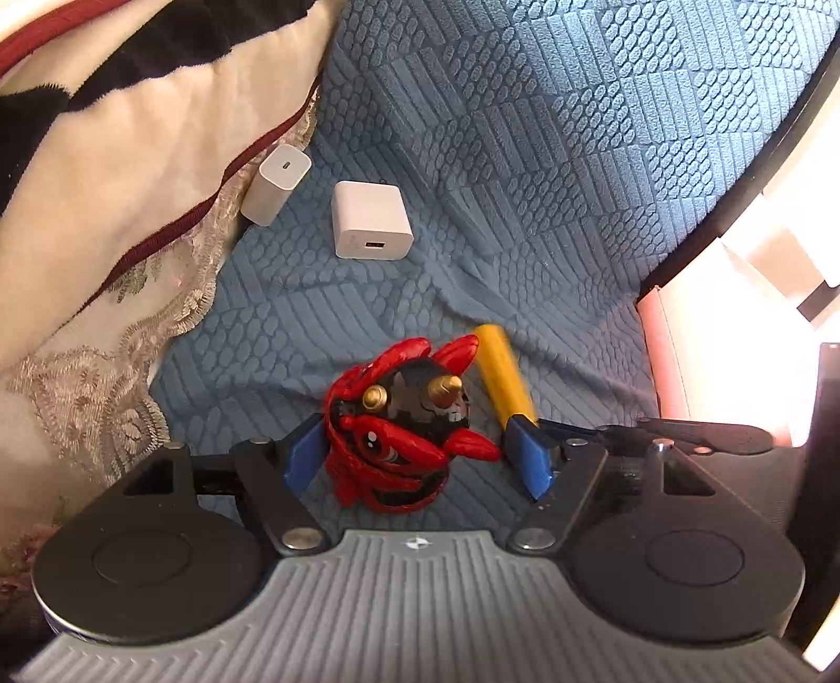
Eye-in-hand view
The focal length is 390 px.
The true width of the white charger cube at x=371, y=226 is 5 cm.
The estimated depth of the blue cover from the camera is 27 cm.
